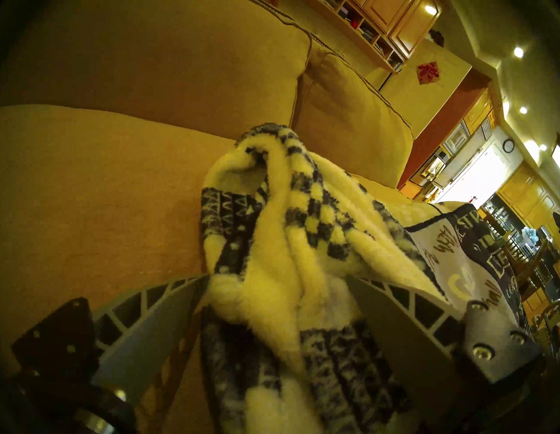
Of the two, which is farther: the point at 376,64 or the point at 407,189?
the point at 407,189

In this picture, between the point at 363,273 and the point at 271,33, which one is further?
the point at 271,33

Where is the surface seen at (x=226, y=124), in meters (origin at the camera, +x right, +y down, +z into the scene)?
(-0.092, -0.158, 0.360)

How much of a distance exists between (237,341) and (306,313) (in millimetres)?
36

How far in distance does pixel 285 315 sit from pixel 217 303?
0.108 feet

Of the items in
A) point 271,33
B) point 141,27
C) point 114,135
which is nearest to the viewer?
point 114,135

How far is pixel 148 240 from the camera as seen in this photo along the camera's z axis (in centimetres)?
13.5

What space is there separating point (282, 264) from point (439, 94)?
3.048m

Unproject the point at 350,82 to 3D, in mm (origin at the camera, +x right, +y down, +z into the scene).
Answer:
(185, -351, 530)

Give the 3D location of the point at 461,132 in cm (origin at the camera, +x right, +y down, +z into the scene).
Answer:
(284.3, -132.0, 293.8)

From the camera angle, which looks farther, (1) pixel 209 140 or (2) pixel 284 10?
(2) pixel 284 10

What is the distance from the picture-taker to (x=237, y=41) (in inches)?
12.76

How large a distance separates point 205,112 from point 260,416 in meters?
0.376

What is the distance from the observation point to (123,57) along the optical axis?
0.241 metres

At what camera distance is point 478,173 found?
3.931 m

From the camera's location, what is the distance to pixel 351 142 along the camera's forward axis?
585 millimetres

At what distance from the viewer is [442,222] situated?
35.4 centimetres

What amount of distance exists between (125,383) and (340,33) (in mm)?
2620

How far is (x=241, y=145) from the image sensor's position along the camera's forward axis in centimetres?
17.1

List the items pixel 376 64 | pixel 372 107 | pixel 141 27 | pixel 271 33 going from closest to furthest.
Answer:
pixel 141 27 → pixel 271 33 → pixel 372 107 → pixel 376 64

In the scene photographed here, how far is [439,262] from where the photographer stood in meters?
0.262

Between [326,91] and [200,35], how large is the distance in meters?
0.329

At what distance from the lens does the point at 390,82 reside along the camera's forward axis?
244.3 cm
